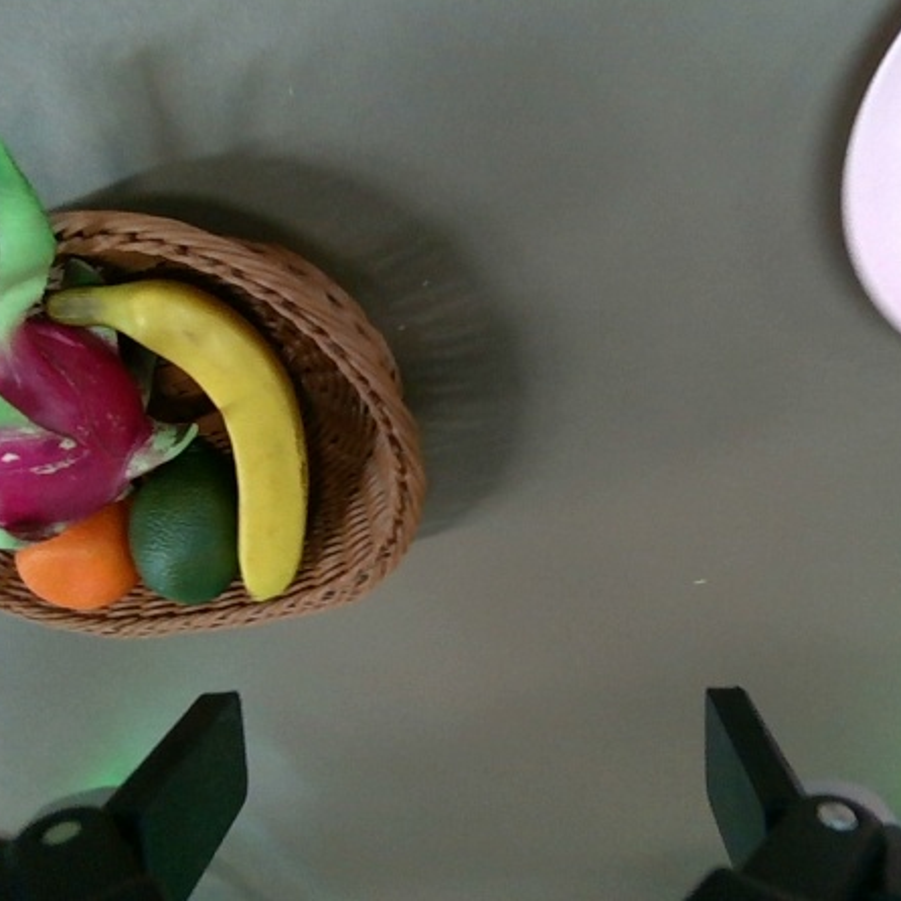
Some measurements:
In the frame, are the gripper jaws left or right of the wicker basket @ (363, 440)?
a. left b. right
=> b
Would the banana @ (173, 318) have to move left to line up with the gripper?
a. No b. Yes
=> a
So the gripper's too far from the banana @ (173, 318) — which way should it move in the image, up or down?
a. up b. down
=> a
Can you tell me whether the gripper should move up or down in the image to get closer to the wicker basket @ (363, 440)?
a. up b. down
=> a
